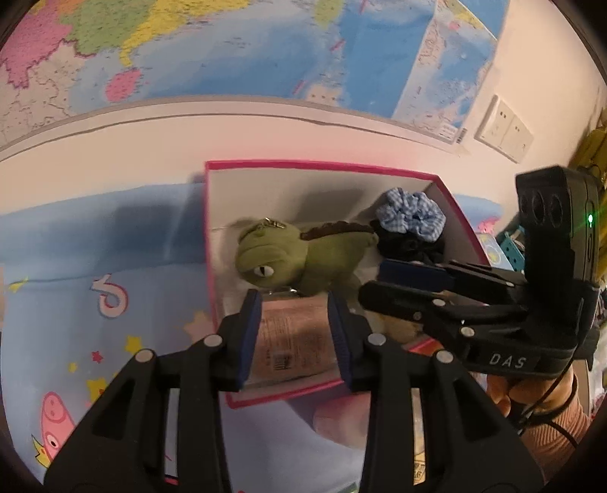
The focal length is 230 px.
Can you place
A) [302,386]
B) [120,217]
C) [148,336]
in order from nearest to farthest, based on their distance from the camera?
1. [302,386]
2. [148,336]
3. [120,217]

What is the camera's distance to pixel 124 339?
0.165 m

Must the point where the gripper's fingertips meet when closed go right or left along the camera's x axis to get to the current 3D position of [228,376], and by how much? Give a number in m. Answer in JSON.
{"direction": "left", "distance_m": 0.021}

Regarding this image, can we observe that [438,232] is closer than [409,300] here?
No

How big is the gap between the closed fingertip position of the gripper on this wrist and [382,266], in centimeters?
8.1

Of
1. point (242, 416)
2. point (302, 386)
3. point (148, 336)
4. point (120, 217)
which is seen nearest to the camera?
point (302, 386)

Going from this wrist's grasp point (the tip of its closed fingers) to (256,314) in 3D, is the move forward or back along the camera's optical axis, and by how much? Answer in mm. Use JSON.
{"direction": "back", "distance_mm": 27}

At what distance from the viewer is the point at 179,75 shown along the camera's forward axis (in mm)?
140

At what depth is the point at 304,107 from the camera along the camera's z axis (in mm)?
197

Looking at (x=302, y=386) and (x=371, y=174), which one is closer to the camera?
(x=302, y=386)

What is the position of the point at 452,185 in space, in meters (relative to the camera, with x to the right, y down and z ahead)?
(0.285, -0.097, 0.344)

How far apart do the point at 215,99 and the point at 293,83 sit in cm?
7.1

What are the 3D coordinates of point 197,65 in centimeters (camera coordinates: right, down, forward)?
(-7.8, -14.2, 13.9)

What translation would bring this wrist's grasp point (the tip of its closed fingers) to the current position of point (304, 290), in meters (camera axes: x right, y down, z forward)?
(0.009, 0.011, 0.078)

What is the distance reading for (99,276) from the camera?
19.5 centimetres

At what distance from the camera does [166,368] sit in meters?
0.063

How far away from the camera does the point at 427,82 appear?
18.7 cm

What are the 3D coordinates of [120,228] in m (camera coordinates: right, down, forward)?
(-0.192, -0.012, 0.207)

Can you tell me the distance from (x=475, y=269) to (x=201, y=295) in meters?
0.248

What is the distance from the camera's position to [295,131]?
0.713 feet

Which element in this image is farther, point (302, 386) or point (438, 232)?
point (438, 232)

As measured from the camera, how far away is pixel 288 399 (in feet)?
0.567

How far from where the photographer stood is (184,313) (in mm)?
201

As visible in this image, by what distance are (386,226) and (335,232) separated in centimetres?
8.7

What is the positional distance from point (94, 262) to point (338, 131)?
1.054 ft

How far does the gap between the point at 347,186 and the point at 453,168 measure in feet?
0.750

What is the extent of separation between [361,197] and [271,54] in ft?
0.600
